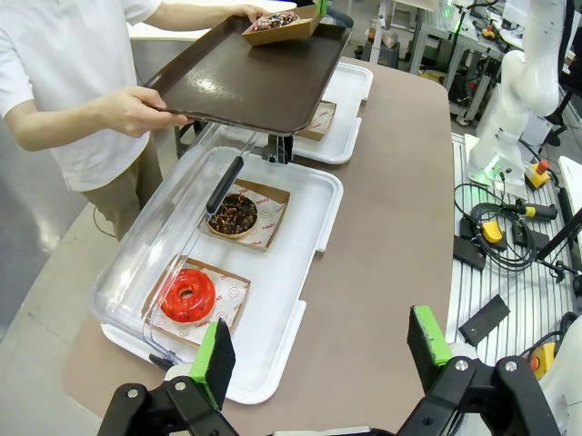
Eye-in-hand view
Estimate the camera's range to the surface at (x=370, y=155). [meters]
roughly 0.814 meters
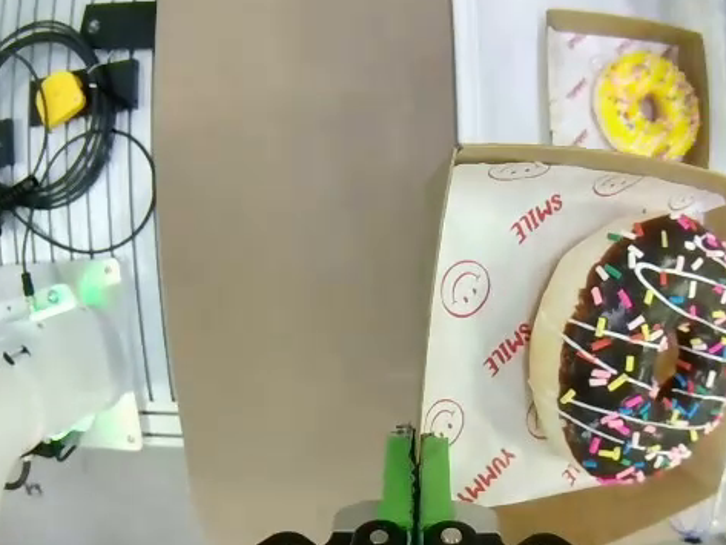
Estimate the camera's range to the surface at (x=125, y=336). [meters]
roughly 0.622 meters
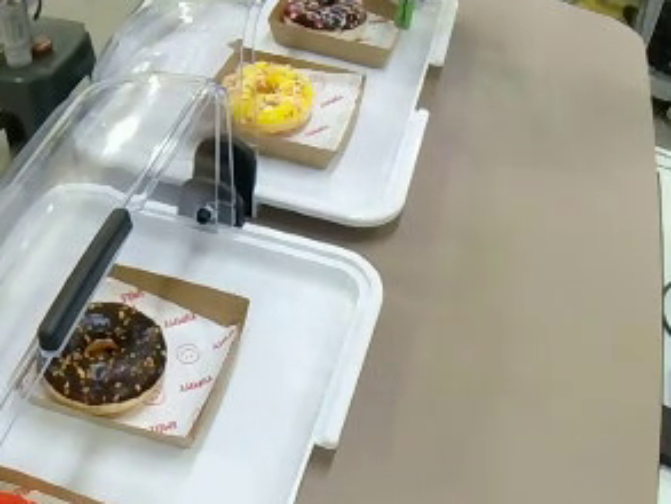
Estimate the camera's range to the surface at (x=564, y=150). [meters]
roughly 0.985 meters
